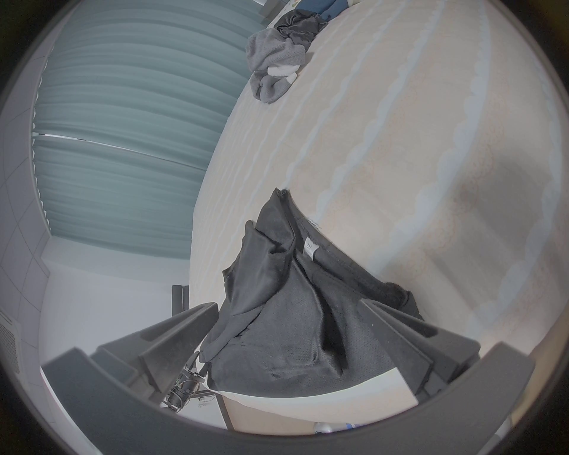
Can you estimate how far point x=186, y=267 is from point x=370, y=164?
A: 277.3 centimetres B: 601.7 centimetres
-> A
What's the distance from my viewpoint to point x=182, y=308?
A: 308.1 centimetres B: 178.2 centimetres C: 103.1 centimetres D: 59.6 centimetres
-> B
In this photo, does point x=176, y=163 lie less than 310 centimetres from the point the shot was taken from?
A: No B: Yes
-> B
please estimate depth for point x=408, y=312
A: 5.0 centimetres B: 7.4 centimetres
-> B
